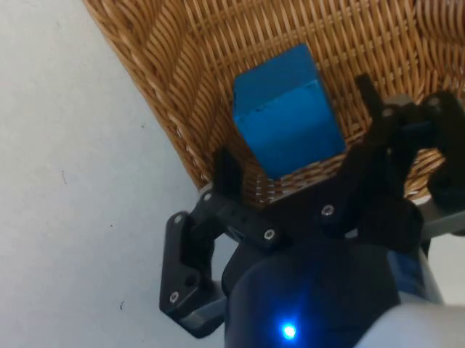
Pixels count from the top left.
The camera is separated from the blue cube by 23.7 cm.
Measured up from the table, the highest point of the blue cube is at 7.2 cm.
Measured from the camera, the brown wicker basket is 25.6 cm away.
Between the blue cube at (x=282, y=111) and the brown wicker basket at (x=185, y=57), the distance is 6.7 cm.
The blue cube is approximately 4.9 cm in width.
